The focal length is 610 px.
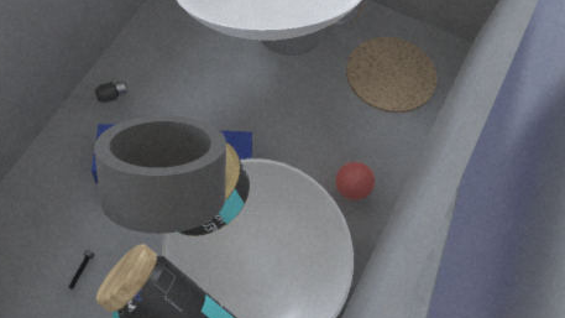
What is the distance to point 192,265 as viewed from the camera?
0.570m

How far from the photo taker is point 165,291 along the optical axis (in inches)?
17.57

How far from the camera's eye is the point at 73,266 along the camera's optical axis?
0.581 meters

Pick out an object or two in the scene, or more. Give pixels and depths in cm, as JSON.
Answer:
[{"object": "bowl", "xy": [273, 260], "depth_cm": 60.0}, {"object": "plug", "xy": [110, 90], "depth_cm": 66.0}, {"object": "coaster", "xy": [391, 74], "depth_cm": 73.3}]

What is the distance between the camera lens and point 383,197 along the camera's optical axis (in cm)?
66.0

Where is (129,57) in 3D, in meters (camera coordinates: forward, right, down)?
(0.707, -0.181, -0.120)

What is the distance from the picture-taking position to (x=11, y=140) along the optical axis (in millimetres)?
599

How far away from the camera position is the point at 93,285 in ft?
1.887

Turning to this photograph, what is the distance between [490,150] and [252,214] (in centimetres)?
43.6

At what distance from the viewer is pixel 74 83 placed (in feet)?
2.205

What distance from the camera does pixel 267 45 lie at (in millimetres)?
732

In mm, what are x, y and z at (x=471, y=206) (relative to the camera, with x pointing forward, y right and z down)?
(878, 259, 66)
